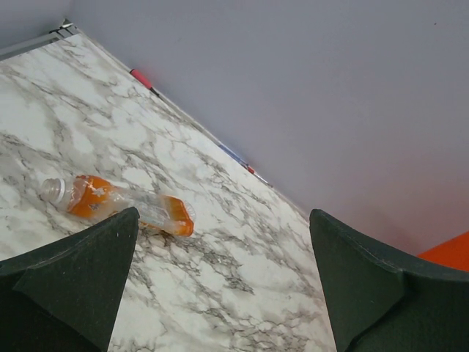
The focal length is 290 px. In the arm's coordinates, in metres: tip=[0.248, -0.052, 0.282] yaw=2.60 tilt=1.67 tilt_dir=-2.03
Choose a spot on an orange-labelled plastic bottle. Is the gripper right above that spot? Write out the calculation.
Orange-labelled plastic bottle: at (89, 197)
Spot straight below the gripper: (54, 347)
Error right in the picture ≈ -0.040 m, after correcting for the viewing angle (in raw pixels, the point is right of the landing spot)
Error up in the picture ≈ 0.145 m
Picture right, in the arm's axes = (cos(yaw), sin(yaw)) = (cos(2.60), sin(2.60)) = (-0.857, 0.516)
Picture up, in the arm's axes = (-sin(yaw), cos(yaw)) = (-0.516, -0.857)
Move = error right × picture right + error up × picture up = -0.040 × (-0.857, 0.516) + 0.145 × (-0.516, -0.857) = (-0.041, -0.145) m
Goal = tip + move = (0.248, -0.052) + (-0.041, -0.145) = (0.207, -0.197) m
Length of the move = √((-0.041)² + (-0.145)²) = 0.151 m
Lined up (within 0.02 m)? 0.151 ≥ 0.02, so no
